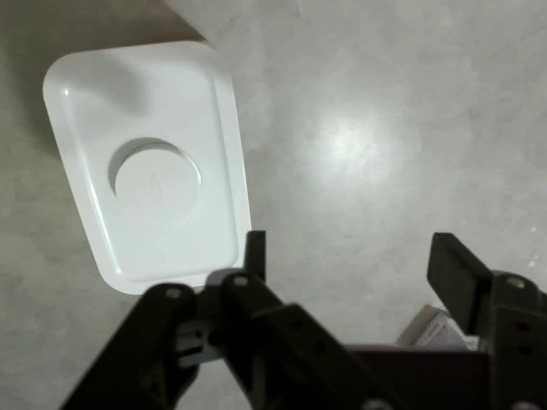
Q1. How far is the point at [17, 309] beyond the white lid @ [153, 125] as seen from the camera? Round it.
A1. 24 centimetres farther.

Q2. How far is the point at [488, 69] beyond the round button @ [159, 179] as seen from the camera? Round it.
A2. 17 centimetres farther.

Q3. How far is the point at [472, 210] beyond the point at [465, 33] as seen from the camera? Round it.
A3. 9 centimetres farther.

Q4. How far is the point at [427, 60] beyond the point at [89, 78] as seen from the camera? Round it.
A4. 18 centimetres farther.

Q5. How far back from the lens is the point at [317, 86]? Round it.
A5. 41 centimetres from the camera.

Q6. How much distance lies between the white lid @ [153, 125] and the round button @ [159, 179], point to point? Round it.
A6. Roughly 3 centimetres in a straight line.

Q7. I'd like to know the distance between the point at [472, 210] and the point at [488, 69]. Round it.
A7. I get 16 centimetres.

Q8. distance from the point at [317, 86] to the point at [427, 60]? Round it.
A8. Straight line: 11 centimetres.

